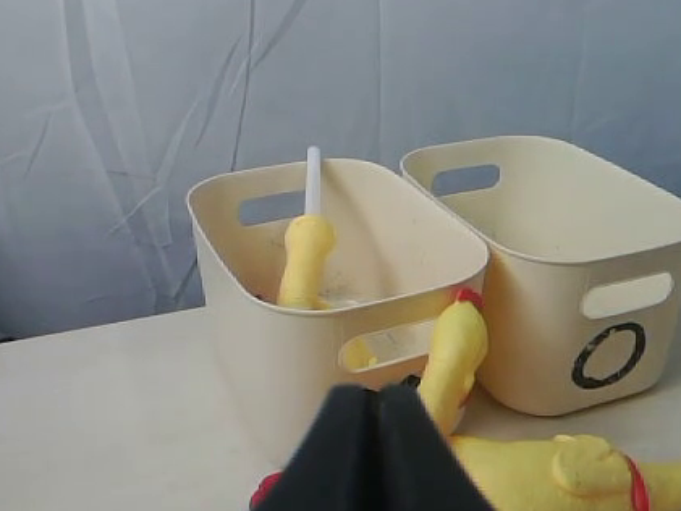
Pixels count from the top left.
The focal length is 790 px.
Between the leaning chicken at (x=453, y=353) and the point at (x=141, y=238), the more distant from the lens is the point at (x=141, y=238).
Of the pair the point at (x=422, y=329) and the point at (x=15, y=287), the one farther out is the point at (x=15, y=287).
Straight-line distance, the point at (x=474, y=411) to the leaning chicken at (x=453, y=353): 16.4 centimeters.
The depth of the point at (x=266, y=274) is 73.2 centimeters.
Taking depth into account, the point at (x=15, y=287) and the point at (x=266, y=274) are 33.6 centimeters apart.
Comparing how far the point at (x=170, y=506) and the point at (x=610, y=5) are from the camera, the nearer is the point at (x=170, y=506).
The camera sees the point at (x=474, y=411) at a depth of 61.9 centimeters.
The actual distance between the point at (x=170, y=506) and the point at (x=141, y=238) is close to 39.8 centimeters.
